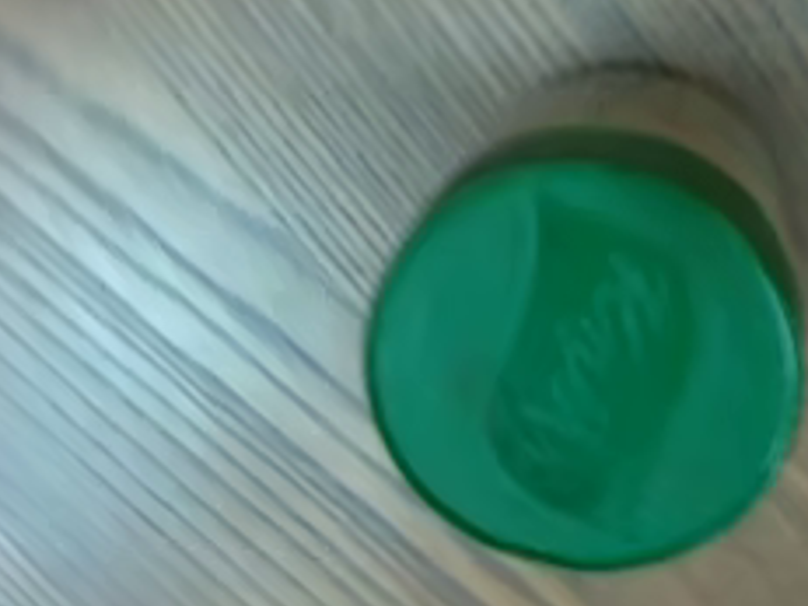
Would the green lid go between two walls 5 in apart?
yep
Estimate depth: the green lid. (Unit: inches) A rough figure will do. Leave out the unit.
6
